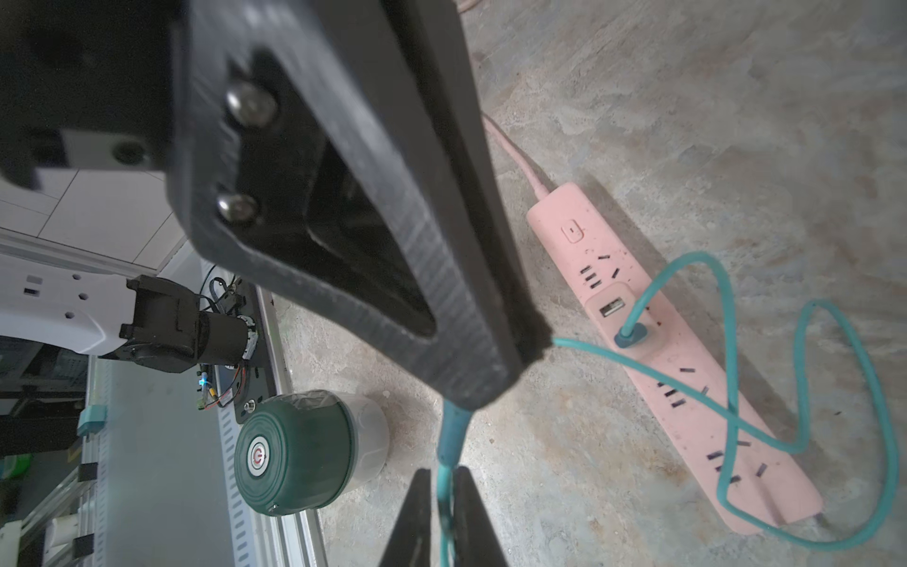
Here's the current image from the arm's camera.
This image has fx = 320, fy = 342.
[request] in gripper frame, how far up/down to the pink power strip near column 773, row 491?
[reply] down by 7.1 cm
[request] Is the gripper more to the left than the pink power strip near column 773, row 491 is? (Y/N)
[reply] Y
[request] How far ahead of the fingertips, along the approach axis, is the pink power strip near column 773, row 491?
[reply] 4.7 cm
